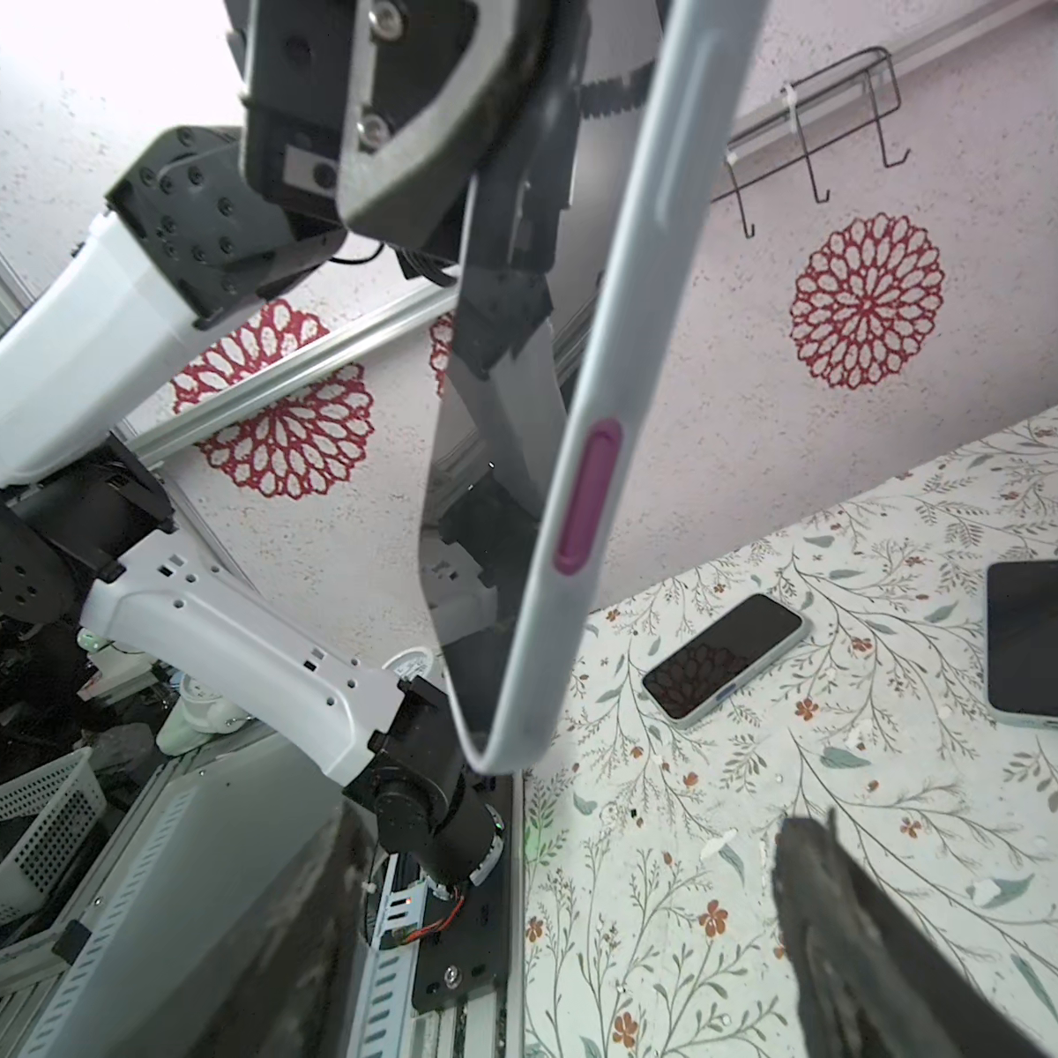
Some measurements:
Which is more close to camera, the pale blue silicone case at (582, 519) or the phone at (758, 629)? Closer: the pale blue silicone case
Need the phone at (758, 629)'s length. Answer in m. close to 0.147m
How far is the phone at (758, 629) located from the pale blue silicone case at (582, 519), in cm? Somewhere around 50.1cm.
